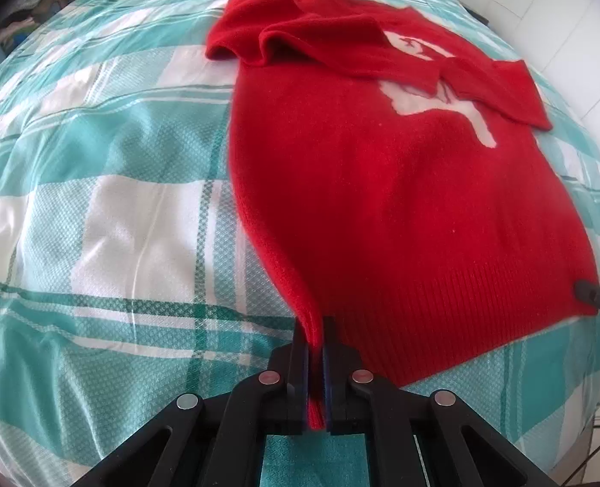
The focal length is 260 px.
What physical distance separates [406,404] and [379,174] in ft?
0.385

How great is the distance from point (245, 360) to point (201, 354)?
0.018 m

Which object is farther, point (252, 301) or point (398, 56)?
point (398, 56)

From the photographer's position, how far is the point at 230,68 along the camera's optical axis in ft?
0.629

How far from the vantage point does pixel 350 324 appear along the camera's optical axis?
0.112 m

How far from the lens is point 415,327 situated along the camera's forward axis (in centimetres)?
11.2

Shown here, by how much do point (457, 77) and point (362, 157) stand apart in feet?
0.678

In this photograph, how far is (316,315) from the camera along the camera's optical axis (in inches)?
3.98

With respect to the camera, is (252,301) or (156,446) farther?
(252,301)

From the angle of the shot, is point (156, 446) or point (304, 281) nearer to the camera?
point (156, 446)

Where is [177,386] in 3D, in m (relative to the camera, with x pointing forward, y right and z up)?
(0.088, -0.050, -0.057)

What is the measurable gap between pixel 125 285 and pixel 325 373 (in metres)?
0.095

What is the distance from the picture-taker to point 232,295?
0.111 m

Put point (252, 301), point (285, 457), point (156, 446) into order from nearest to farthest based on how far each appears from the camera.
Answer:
point (156, 446) → point (285, 457) → point (252, 301)

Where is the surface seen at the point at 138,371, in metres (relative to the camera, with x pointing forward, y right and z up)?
(0.087, -0.069, -0.052)

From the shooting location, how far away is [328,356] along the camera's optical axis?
8.4 cm

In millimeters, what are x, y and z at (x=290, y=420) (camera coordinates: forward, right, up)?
(61, -3, -48)

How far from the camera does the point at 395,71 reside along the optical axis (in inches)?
7.61

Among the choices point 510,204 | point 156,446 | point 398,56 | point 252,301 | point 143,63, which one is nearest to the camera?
point 156,446

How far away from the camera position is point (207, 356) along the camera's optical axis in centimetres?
9.6

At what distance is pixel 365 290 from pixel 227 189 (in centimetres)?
8.9

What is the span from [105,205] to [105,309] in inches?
2.37

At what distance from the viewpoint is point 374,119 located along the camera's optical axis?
163mm
